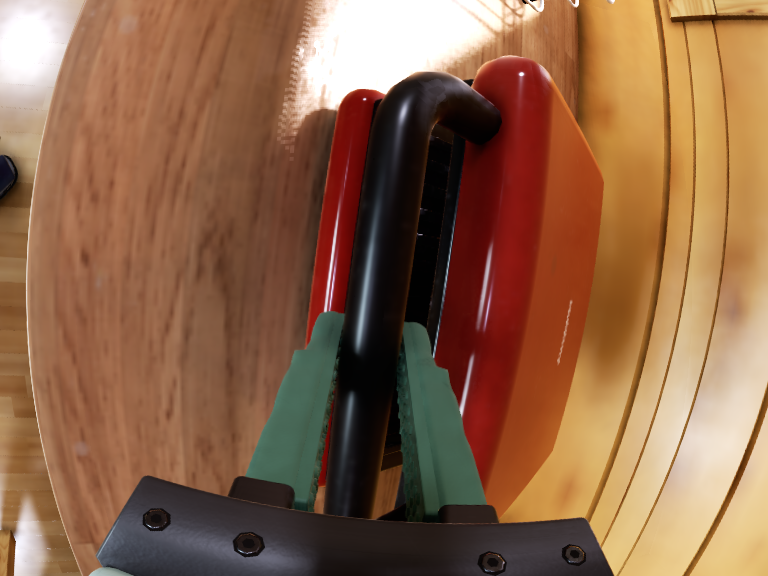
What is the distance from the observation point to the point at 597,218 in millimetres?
300

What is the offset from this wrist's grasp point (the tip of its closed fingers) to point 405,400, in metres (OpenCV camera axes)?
(0.012, 0.015, -0.047)

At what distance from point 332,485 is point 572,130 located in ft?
0.73

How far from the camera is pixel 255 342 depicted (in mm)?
266

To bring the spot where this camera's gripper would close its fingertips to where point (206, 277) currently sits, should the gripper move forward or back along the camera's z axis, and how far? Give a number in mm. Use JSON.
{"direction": "forward", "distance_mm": 69}

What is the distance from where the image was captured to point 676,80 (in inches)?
15.74

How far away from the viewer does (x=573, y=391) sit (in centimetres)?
53.2

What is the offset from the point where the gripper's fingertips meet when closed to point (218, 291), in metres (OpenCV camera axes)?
(-0.103, -0.018, 0.076)

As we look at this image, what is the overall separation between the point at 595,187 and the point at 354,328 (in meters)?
0.25

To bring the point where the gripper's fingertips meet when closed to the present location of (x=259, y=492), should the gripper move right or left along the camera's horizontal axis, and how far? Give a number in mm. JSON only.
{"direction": "left", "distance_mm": 18}

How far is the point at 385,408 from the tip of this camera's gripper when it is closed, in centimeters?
3.8

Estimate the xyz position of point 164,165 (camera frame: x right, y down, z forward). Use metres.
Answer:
(-0.134, -0.075, 0.206)

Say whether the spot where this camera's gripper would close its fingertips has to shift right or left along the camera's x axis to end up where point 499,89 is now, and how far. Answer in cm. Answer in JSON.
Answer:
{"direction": "right", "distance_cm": 6.0}

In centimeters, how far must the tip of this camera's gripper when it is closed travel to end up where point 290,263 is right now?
12.9

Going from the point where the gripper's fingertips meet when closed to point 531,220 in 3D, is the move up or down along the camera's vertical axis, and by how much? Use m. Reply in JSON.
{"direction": "up", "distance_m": 0.050}

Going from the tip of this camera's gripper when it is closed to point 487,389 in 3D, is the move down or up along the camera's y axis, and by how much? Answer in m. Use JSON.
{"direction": "down", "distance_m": 0.027}

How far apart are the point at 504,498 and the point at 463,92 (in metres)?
0.24

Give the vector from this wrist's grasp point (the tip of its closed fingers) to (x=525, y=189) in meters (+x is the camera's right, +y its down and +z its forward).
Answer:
(0.069, -0.064, -0.004)

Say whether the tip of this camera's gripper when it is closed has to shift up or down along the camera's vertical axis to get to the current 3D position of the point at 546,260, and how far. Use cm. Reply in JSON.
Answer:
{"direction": "up", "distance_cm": 3.4}

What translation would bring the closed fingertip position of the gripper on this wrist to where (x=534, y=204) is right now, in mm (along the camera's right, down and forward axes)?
(74, -58, -1)
